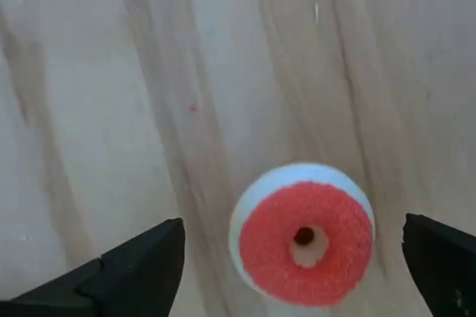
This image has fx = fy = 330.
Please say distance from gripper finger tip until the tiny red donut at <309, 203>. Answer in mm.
10
